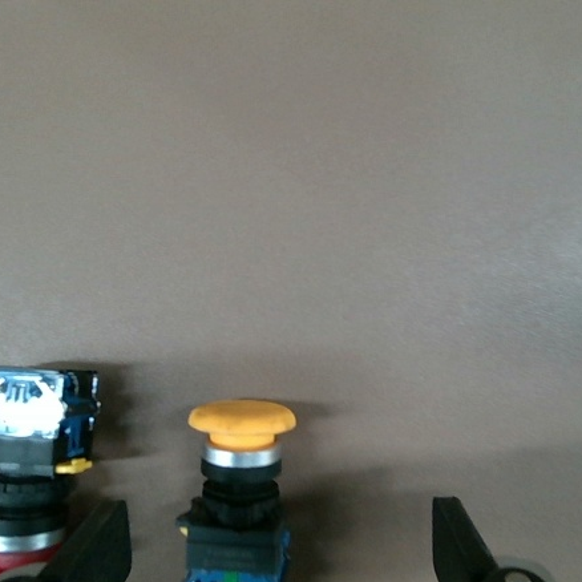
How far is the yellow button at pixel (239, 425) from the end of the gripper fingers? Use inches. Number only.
1.3

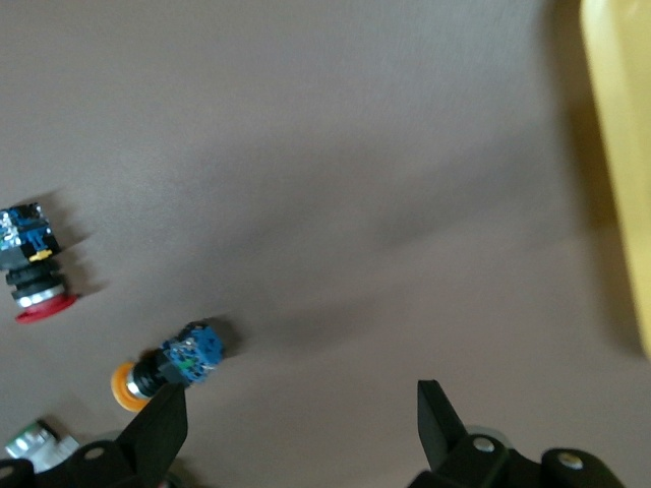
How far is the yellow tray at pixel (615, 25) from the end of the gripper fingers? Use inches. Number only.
8.9

